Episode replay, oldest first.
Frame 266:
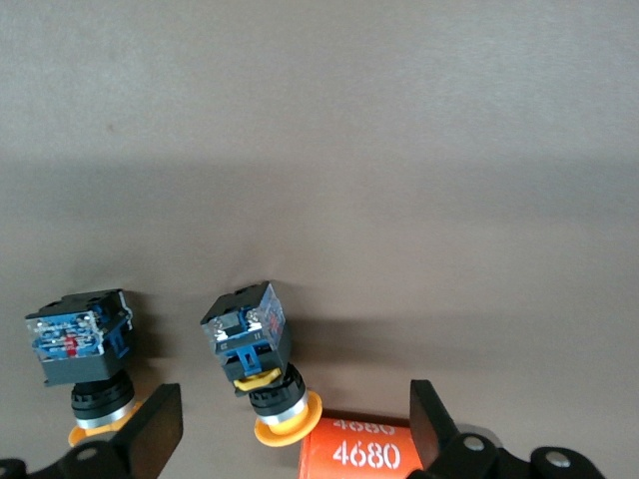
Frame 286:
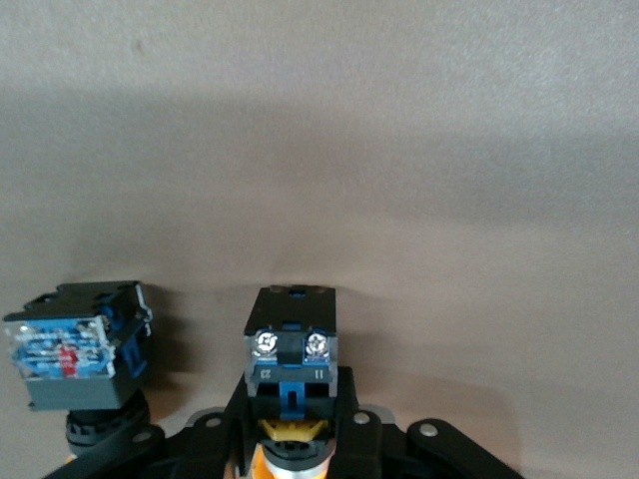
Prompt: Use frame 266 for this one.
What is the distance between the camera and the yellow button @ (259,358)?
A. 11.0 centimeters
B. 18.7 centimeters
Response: B.

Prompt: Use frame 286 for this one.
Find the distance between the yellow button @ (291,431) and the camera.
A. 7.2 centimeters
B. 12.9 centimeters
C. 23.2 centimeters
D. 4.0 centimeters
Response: B.

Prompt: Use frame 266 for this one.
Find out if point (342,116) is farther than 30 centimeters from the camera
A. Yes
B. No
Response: B.

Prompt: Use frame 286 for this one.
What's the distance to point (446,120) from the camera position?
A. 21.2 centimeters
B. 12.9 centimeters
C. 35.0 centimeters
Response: B.

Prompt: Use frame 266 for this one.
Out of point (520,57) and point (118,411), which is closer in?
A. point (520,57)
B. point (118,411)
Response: A.

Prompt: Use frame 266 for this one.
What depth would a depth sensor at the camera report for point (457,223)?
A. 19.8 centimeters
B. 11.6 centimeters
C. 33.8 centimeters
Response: A.

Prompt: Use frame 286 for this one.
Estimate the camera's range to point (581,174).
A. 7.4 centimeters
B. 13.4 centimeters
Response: B.

